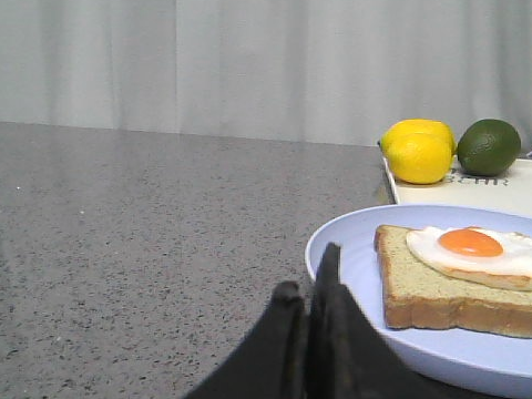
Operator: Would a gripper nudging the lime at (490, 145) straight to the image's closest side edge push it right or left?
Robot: Right
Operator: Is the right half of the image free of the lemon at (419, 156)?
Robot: No
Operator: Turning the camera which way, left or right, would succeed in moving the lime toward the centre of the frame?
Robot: Right
